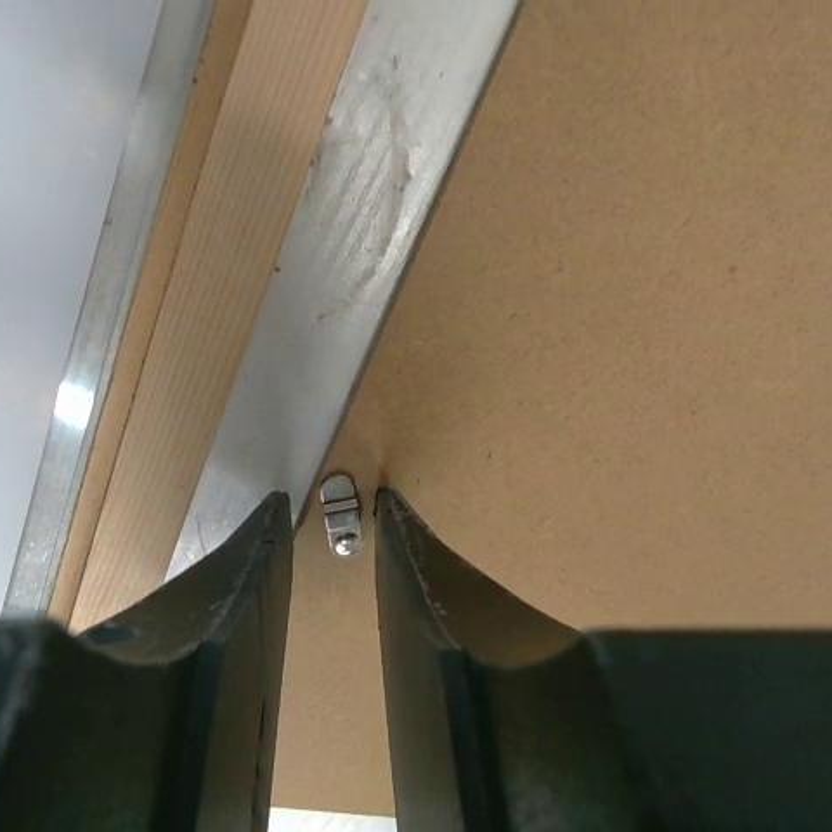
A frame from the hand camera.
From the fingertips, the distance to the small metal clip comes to 0.004 m.
